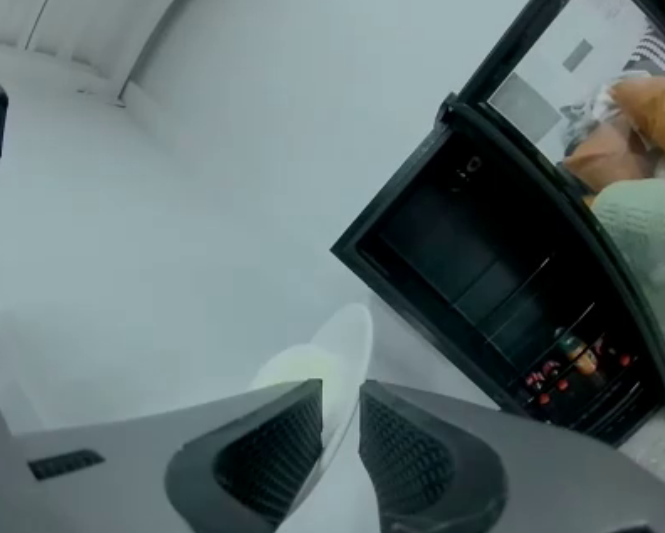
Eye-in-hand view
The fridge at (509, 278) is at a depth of 683 mm.
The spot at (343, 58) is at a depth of 883 mm.
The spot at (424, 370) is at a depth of 966 mm.
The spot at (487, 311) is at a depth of 727 mm.
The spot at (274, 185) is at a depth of 1069 mm.
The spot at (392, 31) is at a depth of 803 mm.
